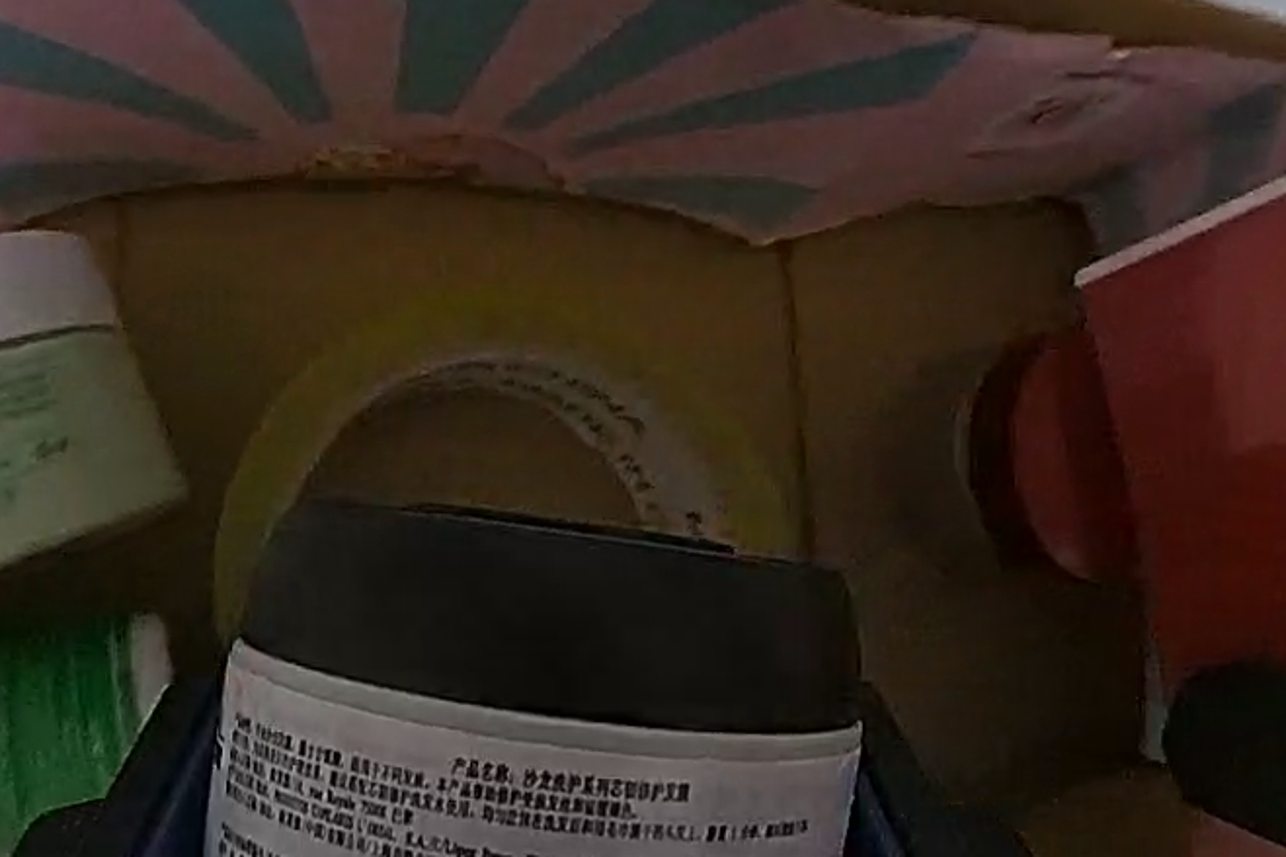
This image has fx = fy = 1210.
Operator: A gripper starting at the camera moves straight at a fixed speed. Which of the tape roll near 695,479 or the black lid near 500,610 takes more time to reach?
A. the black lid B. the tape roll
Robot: B
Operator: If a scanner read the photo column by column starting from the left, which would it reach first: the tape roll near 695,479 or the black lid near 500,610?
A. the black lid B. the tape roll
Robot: A
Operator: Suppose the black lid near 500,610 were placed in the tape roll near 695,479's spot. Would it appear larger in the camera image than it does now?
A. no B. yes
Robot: A
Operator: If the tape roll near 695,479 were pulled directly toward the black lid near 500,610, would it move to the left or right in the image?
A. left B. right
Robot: A
